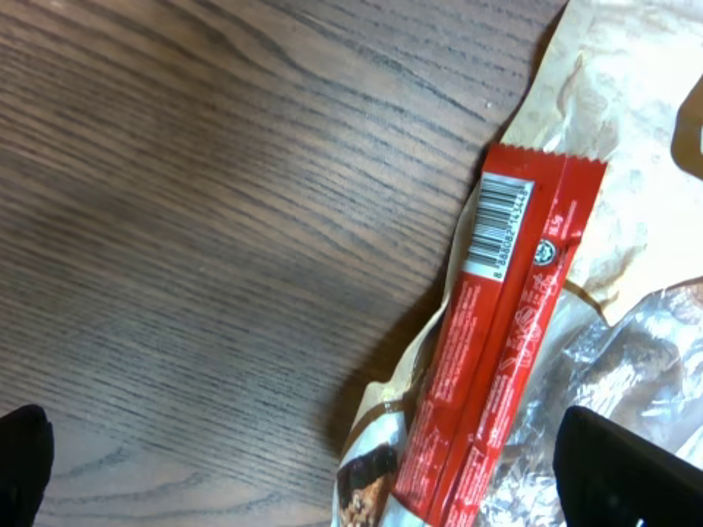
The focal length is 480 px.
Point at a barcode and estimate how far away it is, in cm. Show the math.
Location: (506, 191)
Opposite edges: (484, 275), (508, 177)
Size in pixels = √((508 − 484)² + (275 − 177)²) = 101 px
Actual size ≈ 3.2 cm
Depth = focal length × actual size / size in pixels = 480 × 3.2 / 101 = 15.2 cm
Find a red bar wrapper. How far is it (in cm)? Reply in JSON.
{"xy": [538, 189], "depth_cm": 14.5}
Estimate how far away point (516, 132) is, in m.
0.15
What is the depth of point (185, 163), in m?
0.15
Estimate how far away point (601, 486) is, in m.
0.07
